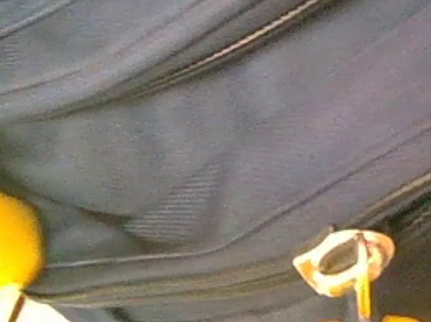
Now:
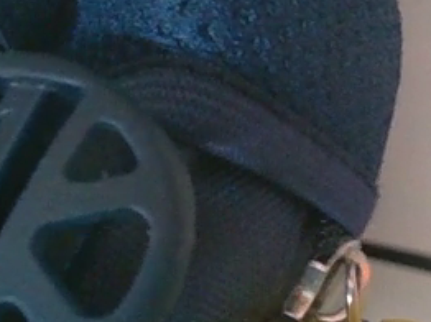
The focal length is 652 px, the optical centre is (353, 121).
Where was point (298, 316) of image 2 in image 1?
moved
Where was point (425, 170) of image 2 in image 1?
out of view
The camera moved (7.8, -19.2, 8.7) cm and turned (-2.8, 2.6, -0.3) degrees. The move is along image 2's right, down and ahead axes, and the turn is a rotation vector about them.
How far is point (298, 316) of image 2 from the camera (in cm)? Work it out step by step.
In image 1: it moved, so can't triangulate
Depth by eye ≈ 8.4 cm
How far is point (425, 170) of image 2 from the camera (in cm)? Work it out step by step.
In image 1: out of view, so can't triangulate
Depth by eye ≈ 15.4 cm
